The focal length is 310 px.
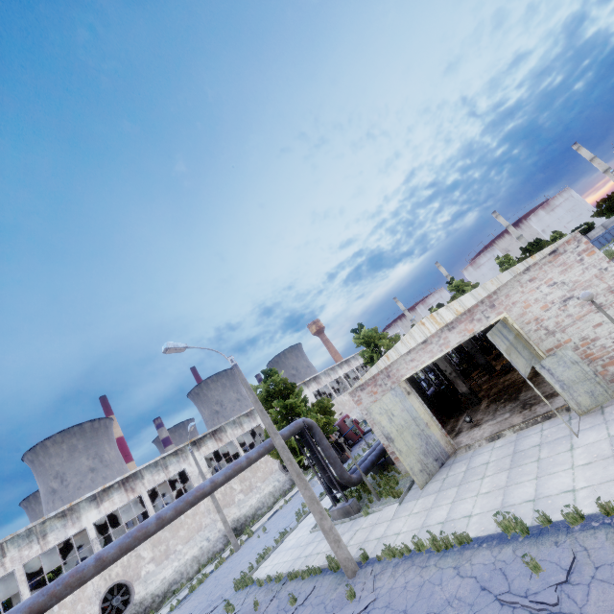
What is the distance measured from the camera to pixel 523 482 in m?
9.23

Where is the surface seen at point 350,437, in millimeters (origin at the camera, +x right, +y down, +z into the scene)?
(4945, 14836, 34781)

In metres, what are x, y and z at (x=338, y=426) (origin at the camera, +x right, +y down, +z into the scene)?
(3.58, 13.73, 35.28)

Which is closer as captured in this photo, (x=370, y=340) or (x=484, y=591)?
(x=484, y=591)

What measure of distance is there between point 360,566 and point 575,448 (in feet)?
26.2

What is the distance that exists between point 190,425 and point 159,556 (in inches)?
416

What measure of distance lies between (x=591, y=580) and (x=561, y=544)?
3.62ft

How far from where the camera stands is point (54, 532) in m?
22.5

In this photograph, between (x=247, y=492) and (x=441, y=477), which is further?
(x=247, y=492)

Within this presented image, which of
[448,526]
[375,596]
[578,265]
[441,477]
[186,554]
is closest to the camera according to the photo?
[375,596]

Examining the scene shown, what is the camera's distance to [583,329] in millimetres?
10867

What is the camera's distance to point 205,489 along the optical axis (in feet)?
40.3

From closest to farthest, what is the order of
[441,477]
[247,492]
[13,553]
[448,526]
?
[448,526] → [441,477] → [13,553] → [247,492]

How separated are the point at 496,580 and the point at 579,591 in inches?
66.5

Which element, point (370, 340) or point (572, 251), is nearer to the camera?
point (572, 251)

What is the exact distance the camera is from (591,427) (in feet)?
31.3

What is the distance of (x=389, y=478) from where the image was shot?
637 inches

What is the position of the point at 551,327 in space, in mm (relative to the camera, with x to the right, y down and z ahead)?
(9096, 768, 11438)

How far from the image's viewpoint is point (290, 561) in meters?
15.3

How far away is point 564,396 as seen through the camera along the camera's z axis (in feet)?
34.0

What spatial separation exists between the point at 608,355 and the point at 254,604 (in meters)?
16.5

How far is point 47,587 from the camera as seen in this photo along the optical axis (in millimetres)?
8680

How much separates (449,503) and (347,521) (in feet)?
21.3
